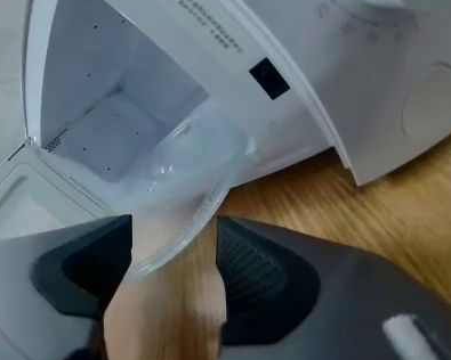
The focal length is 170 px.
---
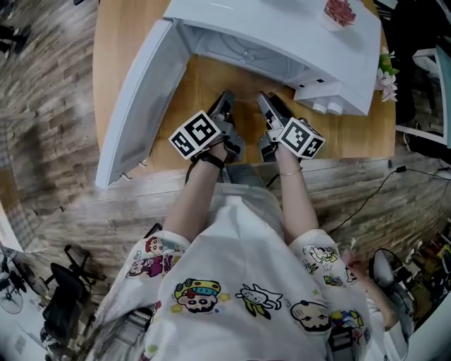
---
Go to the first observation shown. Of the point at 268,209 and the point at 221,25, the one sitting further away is the point at 268,209.
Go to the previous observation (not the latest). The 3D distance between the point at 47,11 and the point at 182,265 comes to 249 millimeters.
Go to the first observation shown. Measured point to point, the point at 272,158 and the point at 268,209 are 43 millimeters apart.
